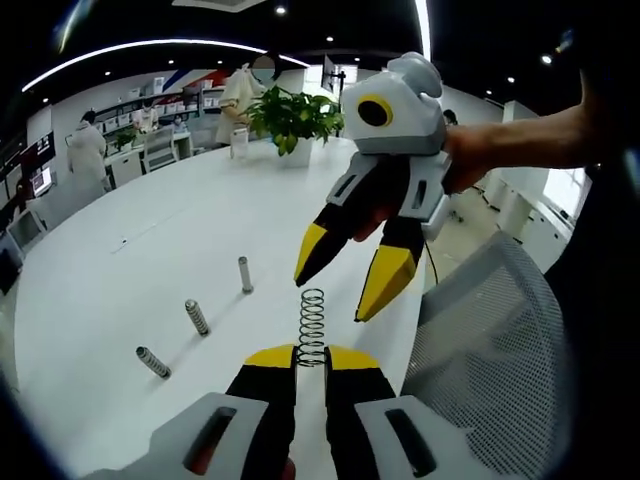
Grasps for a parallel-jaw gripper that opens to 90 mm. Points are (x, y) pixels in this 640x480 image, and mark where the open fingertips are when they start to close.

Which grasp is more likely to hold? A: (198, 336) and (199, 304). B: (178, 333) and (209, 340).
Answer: A

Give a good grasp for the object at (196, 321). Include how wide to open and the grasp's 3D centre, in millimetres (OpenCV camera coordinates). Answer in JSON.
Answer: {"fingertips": [[184, 326], [212, 311]], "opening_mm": 39, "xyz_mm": [-134, 81, 209]}

